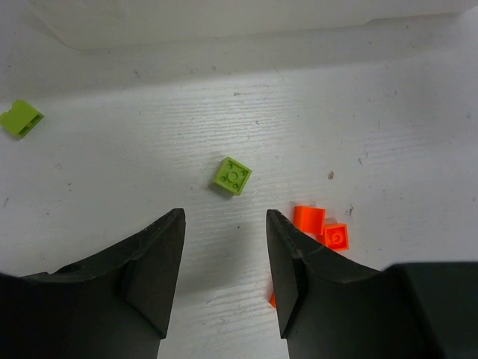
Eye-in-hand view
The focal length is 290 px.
side-to-side offset of the lime green lego near (231, 176) from fingertips
Answer:
right 0.1 centimetres
By how much should the gripper move forward to bring its tips level with the lime green lego near (231, 176)?
Answer:
2.4 centimetres
